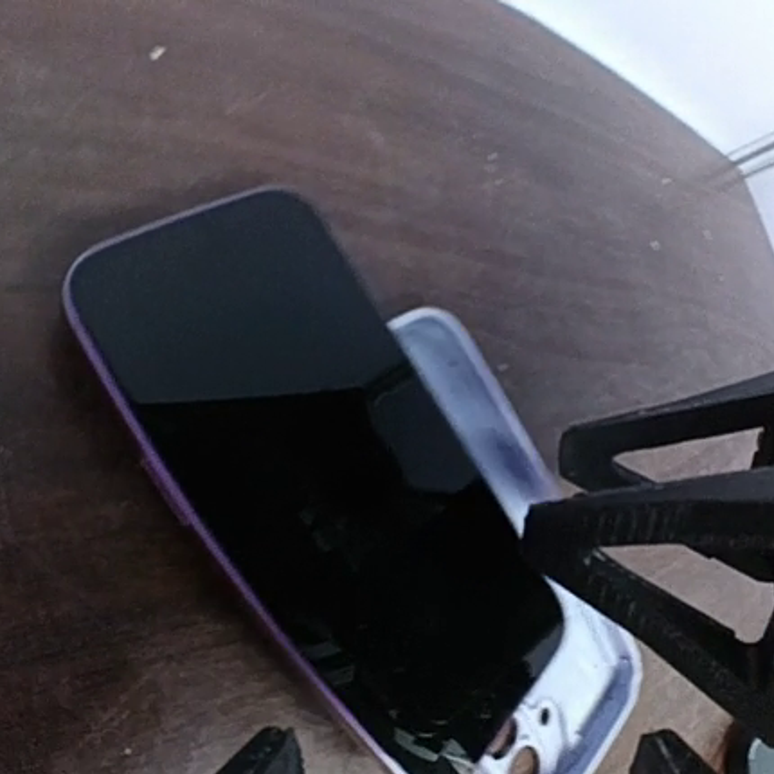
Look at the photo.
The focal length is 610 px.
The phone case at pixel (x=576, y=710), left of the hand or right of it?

Right

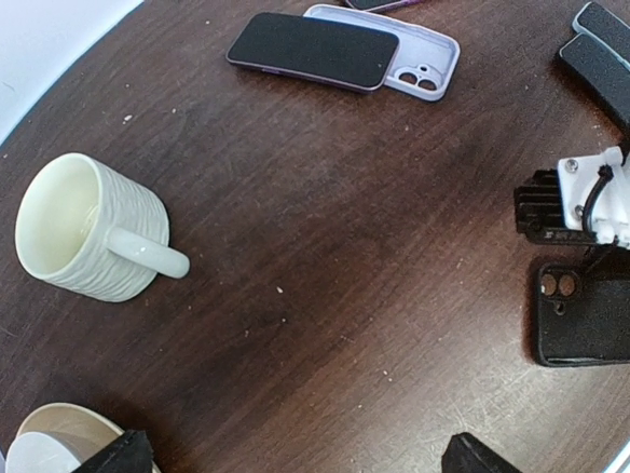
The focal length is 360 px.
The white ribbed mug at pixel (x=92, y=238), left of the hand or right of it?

Left

